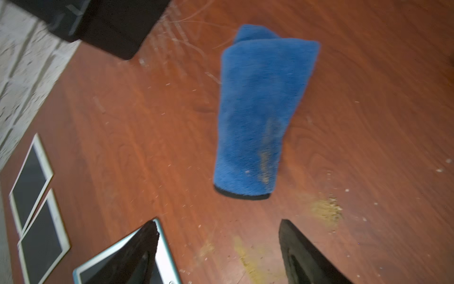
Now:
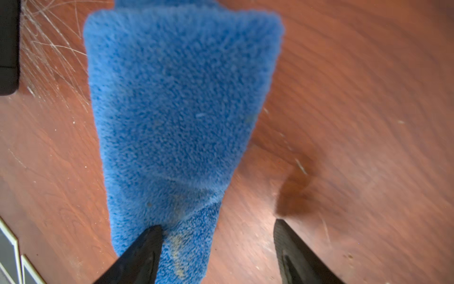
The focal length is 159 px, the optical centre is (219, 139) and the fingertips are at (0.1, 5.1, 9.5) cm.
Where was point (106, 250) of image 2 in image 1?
[150, 179]
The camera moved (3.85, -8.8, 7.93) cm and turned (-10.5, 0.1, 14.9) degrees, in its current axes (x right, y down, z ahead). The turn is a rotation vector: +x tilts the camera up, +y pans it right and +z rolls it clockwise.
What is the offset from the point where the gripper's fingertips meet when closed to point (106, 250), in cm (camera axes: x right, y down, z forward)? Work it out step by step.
Same point in image 1: (150, 179)
Lens distortion: small
Without the rotation = (150, 179) rotated by (10.5, -0.1, -14.9) degrees = (161, 165)
Shift in y = 165 - 250 = -85 px
Pixels from centre = 165 - 139 = 26 px
Depth = (focal length · move down - pixels from centre · move ahead) / shift = (159 · (-8.8) - 26 · 7.93) / (-85) = (-1399.2 - 206.18) / (-85) = -1605.38 / (-85) = 18.9 cm
Right of the camera ≈ -13.5 cm
Down from the camera ≈ 12.3 cm
From the fingertips = (right, down, depth) - fingertips = (-13.5, 12.3, 18.9) - (0.1, 5.1, 9.5) = (-13.6, 7.2, 9.4) cm
Would the fingertips close on that exact spot? no
